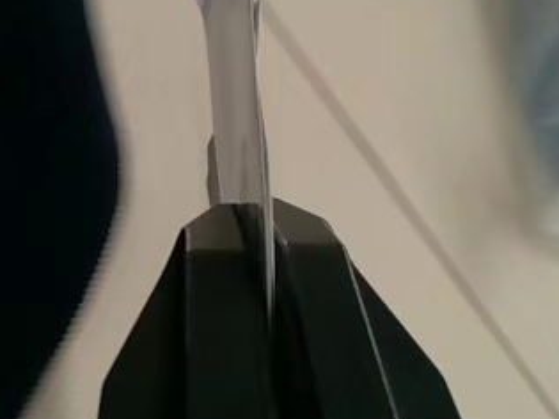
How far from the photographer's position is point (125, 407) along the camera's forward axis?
63 millimetres

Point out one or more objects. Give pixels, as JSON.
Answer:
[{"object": "thin grey strip", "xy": [233, 36]}]

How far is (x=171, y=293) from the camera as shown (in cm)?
7.3

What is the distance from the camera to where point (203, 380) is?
0.06 meters

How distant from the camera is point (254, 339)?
2.61 inches

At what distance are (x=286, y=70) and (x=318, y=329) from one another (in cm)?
18.6

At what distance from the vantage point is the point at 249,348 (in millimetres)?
65

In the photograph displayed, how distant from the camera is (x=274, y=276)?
0.242ft

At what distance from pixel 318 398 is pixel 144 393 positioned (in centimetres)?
1.6

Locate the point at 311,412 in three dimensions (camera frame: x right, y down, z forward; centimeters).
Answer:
(0.3, 1.8, 6.3)

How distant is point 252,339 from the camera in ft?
0.22

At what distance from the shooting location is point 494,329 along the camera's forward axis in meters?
0.29

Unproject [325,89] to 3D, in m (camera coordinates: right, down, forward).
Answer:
(0.017, -0.044, 0.259)

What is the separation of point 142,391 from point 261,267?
1.8cm
